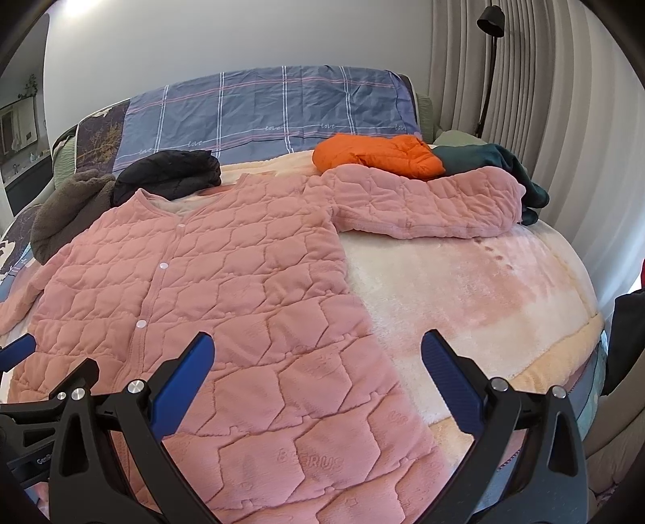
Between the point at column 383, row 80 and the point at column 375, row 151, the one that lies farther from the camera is the point at column 383, row 80.
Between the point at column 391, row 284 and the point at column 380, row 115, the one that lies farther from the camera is the point at column 380, row 115.
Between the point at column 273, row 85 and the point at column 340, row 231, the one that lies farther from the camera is the point at column 273, row 85.
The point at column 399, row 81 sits 99.7 cm from the camera.
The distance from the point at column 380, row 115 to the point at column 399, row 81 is 27.9 cm.
